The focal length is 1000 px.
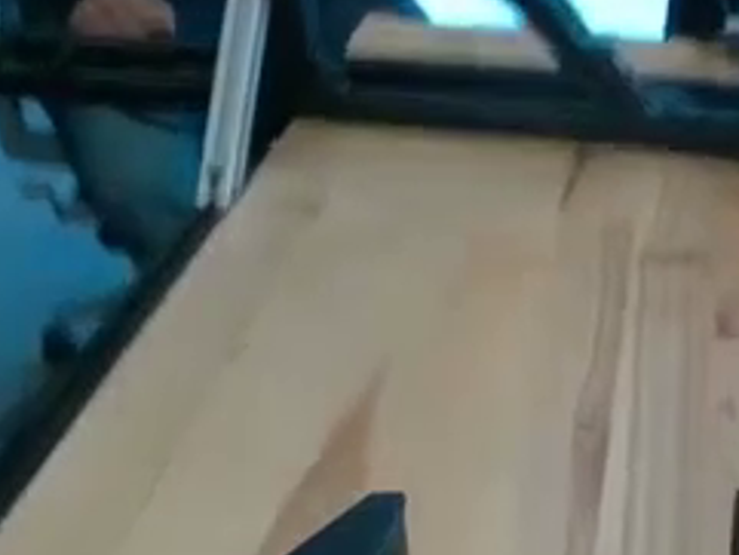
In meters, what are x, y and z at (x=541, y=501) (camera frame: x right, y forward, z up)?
(0.067, 0.374, -0.086)

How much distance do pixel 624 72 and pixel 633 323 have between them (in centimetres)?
19.1

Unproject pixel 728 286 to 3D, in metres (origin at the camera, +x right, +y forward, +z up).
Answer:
(0.179, 0.479, -0.004)

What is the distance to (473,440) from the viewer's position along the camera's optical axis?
405mm

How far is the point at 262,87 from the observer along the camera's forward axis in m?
0.63

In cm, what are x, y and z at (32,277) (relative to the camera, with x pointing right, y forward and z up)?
(-63.0, 197.7, -0.5)

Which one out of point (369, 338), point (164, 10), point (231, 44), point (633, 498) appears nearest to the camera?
point (633, 498)

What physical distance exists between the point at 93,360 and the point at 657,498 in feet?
0.84

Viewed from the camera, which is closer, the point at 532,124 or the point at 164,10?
the point at 532,124

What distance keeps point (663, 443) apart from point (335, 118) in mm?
332

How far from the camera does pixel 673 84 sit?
62.4cm

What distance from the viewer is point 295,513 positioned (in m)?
0.38

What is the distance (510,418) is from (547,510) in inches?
2.10

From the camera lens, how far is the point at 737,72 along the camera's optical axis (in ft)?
2.11

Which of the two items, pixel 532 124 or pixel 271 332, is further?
pixel 532 124

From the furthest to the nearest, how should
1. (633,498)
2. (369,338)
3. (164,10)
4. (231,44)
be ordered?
(164,10) → (231,44) → (369,338) → (633,498)

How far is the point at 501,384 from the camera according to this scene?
0.43 m

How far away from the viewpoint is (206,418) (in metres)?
0.43

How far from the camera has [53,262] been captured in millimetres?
2014

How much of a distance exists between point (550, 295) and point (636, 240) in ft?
0.23

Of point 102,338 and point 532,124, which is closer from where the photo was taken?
point 102,338

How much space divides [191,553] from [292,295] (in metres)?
0.16

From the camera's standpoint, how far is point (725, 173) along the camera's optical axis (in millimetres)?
568
